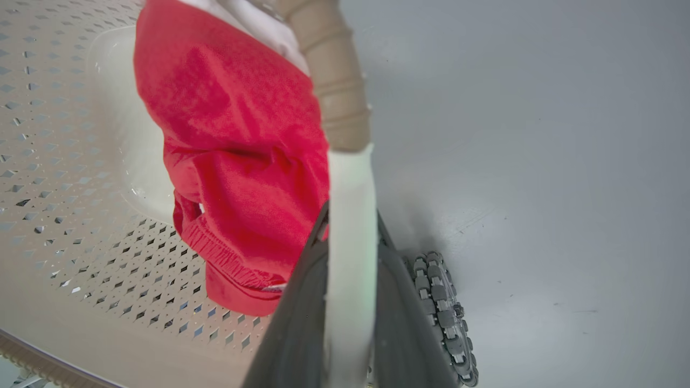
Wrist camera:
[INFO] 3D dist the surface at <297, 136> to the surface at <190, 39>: 3.3 inches.
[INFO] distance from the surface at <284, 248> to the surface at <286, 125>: 3.1 inches.
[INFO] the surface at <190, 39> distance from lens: 6.0 inches.
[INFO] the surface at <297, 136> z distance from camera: 6.5 inches.
